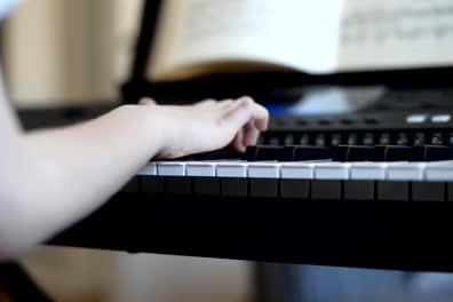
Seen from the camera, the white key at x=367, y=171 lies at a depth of 26.1 inches.
